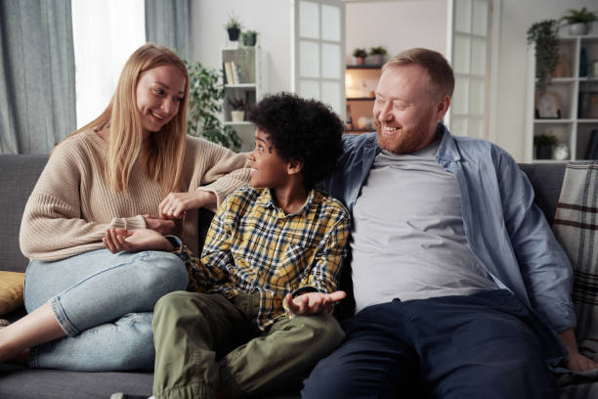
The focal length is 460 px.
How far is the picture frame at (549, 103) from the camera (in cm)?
484.8
